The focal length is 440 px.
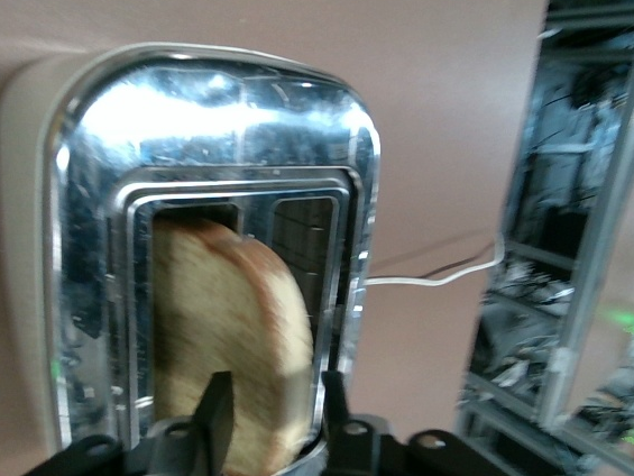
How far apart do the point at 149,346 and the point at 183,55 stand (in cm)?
10.4

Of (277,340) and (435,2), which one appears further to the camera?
(435,2)

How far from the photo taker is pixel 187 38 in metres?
0.308

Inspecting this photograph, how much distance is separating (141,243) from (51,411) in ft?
0.222

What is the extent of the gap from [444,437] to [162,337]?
0.380ft

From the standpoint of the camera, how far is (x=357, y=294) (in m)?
0.232

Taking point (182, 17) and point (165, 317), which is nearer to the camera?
point (165, 317)

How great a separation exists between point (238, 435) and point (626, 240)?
1.318 m

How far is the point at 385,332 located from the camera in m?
0.577

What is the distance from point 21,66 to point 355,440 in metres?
0.279

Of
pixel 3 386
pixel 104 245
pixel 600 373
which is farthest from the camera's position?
pixel 600 373

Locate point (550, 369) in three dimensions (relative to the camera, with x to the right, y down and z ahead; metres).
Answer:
(0.684, 0.387, 1.281)

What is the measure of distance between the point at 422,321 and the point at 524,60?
0.388m

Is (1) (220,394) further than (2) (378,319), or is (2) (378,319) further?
(2) (378,319)

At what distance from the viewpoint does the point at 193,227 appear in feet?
0.554

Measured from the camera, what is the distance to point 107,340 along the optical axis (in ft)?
0.493

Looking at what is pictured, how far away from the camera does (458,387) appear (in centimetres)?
76.7

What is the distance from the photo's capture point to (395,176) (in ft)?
1.631

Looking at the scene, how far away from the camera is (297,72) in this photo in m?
0.171

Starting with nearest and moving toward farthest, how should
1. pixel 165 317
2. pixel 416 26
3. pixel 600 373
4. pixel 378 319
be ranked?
pixel 165 317 → pixel 416 26 → pixel 378 319 → pixel 600 373

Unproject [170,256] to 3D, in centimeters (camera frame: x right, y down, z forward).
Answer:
(-5.8, 0.7, 16.8)

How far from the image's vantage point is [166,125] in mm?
141

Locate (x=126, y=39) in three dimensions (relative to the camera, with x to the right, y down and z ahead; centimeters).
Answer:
(-12.7, -13.2, 28.3)
